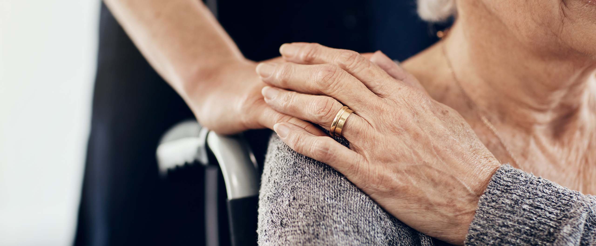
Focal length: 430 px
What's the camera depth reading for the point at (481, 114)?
313 millimeters
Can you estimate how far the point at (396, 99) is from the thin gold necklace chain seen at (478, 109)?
119 millimeters
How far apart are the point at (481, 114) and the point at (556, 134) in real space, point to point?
78 millimeters
